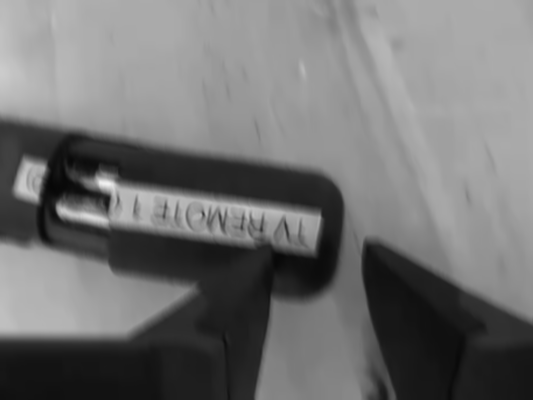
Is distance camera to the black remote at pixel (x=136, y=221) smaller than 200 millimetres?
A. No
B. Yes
B
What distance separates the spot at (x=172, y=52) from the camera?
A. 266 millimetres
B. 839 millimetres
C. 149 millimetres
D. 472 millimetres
C
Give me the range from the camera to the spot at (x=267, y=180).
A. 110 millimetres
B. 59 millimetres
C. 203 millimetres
A
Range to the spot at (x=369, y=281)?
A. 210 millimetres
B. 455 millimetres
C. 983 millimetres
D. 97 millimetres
D
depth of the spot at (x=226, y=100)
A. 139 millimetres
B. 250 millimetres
A
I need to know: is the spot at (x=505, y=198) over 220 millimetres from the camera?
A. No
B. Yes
A
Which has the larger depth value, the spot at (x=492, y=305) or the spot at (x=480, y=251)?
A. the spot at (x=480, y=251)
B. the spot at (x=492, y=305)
A
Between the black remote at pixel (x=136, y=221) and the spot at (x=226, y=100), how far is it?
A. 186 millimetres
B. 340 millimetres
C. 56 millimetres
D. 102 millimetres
C
